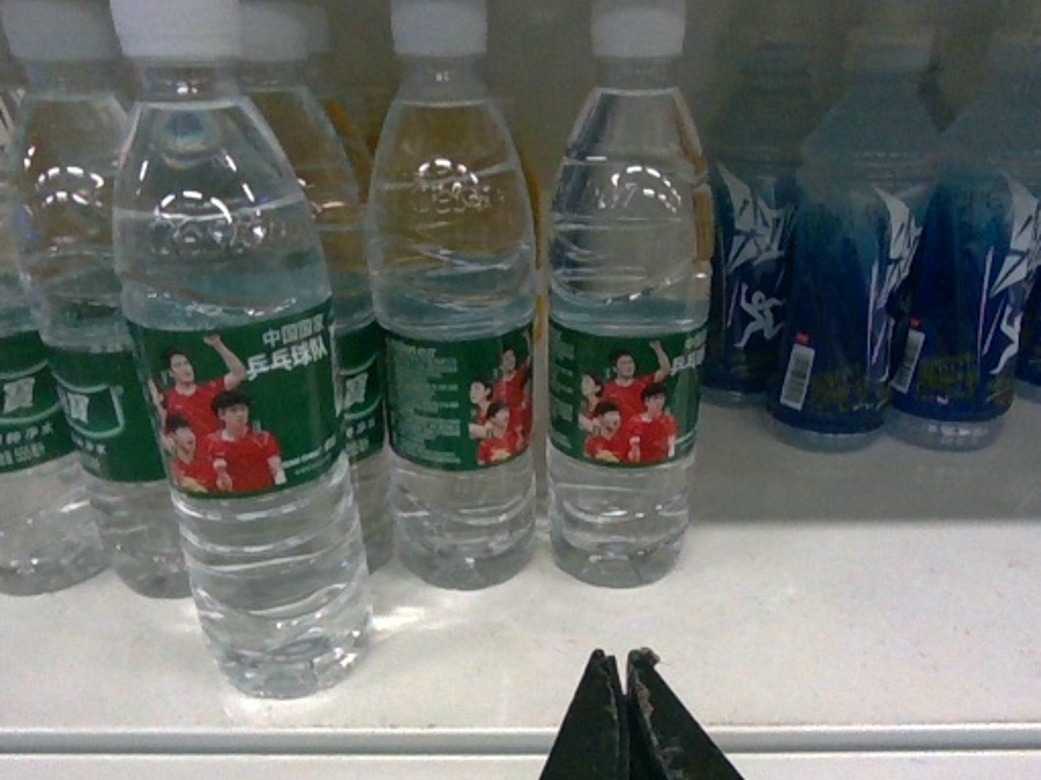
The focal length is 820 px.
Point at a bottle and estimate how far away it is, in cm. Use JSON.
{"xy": [221, 263], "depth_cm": 22.3}
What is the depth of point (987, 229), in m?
0.409
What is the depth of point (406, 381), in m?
0.310
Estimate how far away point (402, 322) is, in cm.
29.9
